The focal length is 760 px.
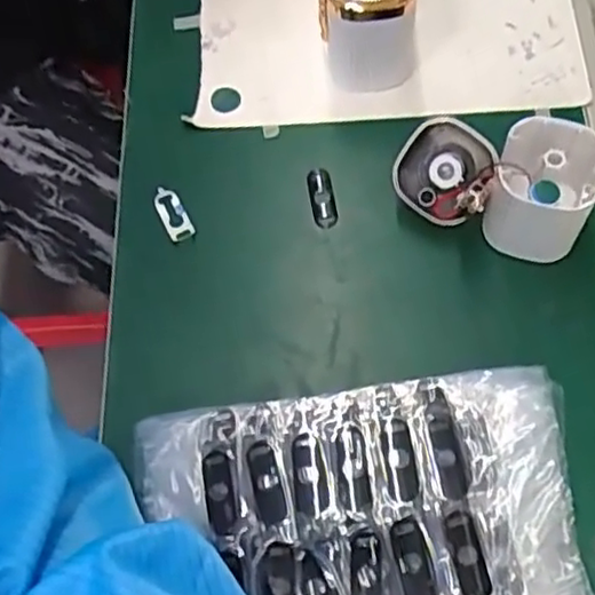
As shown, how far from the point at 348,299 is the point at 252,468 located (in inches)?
4.78

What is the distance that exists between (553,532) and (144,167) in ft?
1.05

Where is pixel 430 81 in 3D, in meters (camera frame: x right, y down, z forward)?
(0.088, -0.141, 0.498)

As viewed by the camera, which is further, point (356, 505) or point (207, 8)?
point (207, 8)

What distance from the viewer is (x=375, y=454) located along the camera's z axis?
368 millimetres

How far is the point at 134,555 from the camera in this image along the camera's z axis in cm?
32.6

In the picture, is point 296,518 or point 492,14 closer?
point 296,518

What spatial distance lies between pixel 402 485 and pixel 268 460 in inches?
2.60

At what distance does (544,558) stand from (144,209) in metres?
0.30

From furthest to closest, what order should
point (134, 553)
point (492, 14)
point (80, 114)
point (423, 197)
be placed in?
point (80, 114)
point (492, 14)
point (423, 197)
point (134, 553)

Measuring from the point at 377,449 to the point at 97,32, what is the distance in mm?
656

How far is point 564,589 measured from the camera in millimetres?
348

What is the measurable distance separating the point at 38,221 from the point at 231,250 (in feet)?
1.04

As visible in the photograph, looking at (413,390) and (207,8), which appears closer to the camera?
(413,390)

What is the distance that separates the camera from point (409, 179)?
1.444 feet

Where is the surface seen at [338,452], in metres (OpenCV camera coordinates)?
(0.020, 0.076, 0.369)

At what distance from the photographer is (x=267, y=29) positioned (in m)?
0.53

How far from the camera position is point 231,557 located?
357mm

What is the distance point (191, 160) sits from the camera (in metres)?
0.49

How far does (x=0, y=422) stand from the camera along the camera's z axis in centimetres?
36.7

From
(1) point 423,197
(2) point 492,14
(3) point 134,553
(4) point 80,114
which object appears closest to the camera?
(3) point 134,553

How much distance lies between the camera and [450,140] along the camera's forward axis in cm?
43.0

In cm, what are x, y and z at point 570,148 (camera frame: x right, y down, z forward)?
(14.7, -8.0, 40.3)
